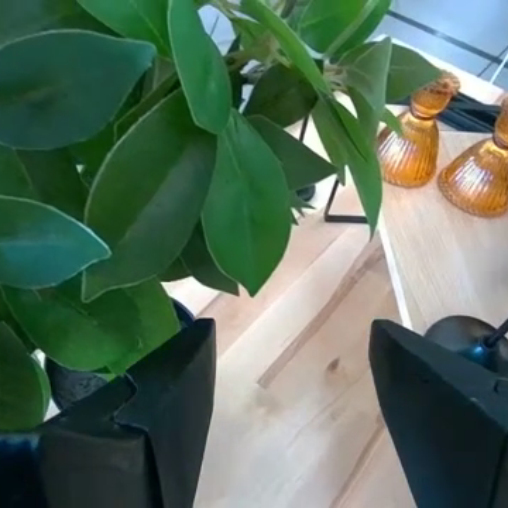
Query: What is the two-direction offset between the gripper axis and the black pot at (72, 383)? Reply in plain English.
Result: Needs 148 millimetres left and 152 millimetres down to point at the black pot at (72, 383).
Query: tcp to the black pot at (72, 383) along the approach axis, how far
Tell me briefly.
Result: Estimated 195 millimetres.
